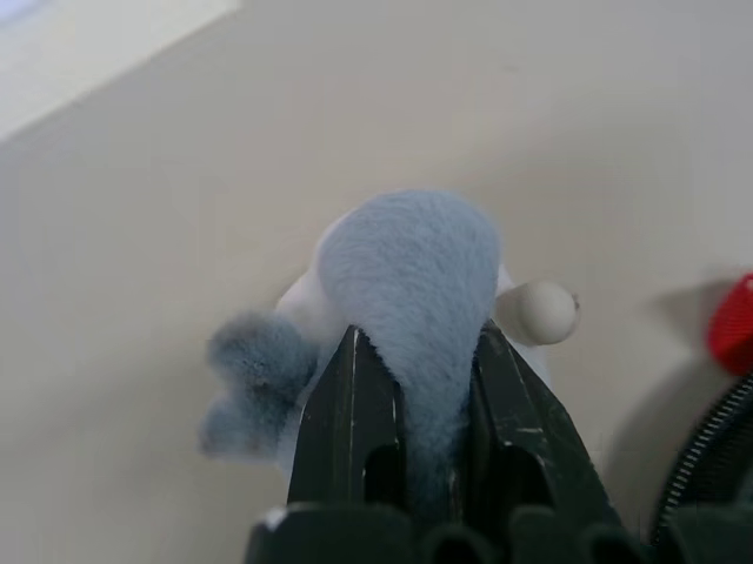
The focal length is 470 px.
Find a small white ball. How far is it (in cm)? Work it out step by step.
Pixel: (547, 308)
Edge pixels: (548, 281), (548, 343)
Apparent span = 343 - 281 = 62 px
Actual span ~ 1.5 cm
Distance = focal length * actual span / apparent span = 470 * 1.5 / 62 = 11.4 cm
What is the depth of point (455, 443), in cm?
6.9
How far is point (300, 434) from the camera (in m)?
0.065
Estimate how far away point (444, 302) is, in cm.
7.6
